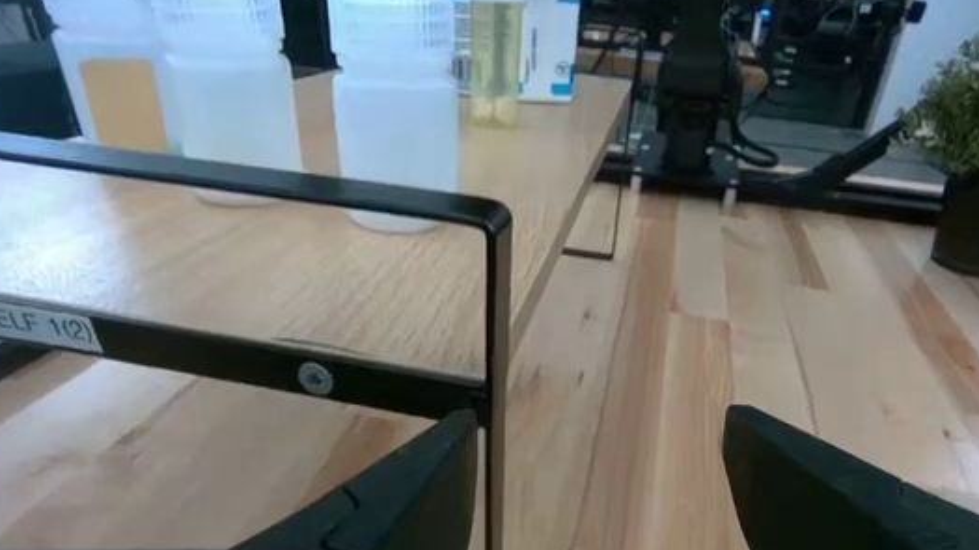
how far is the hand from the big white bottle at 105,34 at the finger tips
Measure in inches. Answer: 7.6 inches
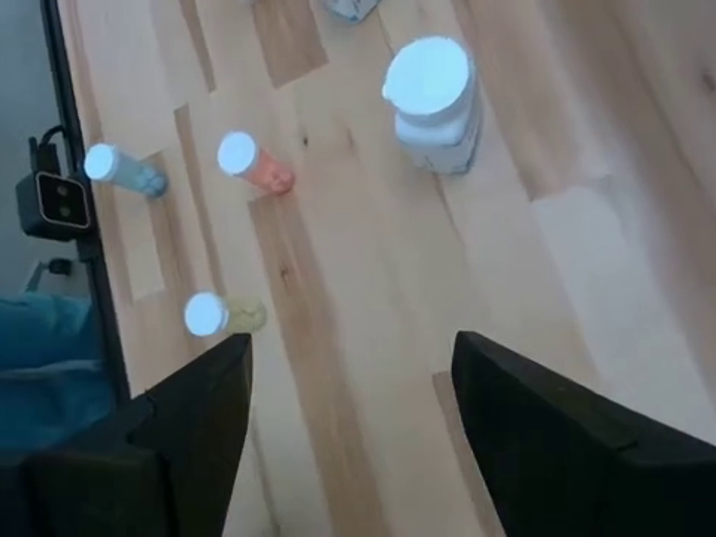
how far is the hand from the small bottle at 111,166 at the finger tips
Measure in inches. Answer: 11.3 inches
